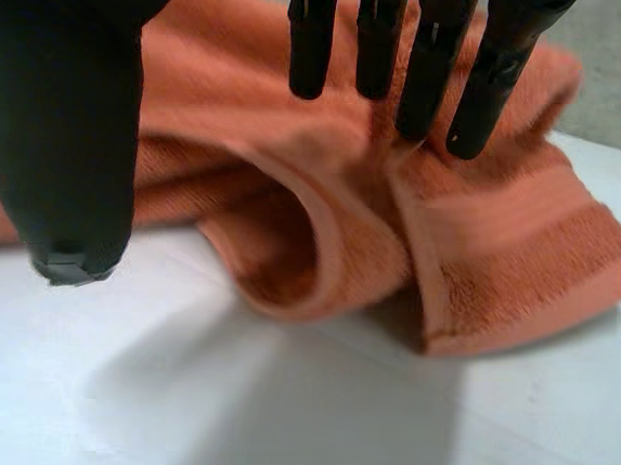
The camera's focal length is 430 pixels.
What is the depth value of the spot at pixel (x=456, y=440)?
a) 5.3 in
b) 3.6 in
a)
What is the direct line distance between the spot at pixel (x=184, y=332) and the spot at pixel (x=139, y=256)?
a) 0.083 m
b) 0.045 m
b)
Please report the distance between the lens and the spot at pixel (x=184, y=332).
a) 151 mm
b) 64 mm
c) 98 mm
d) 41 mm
a)
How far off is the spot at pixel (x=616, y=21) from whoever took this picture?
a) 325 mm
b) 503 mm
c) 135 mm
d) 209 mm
b)
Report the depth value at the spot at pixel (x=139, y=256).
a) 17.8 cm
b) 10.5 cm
a)
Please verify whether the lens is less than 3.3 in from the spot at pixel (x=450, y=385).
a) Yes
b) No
b)
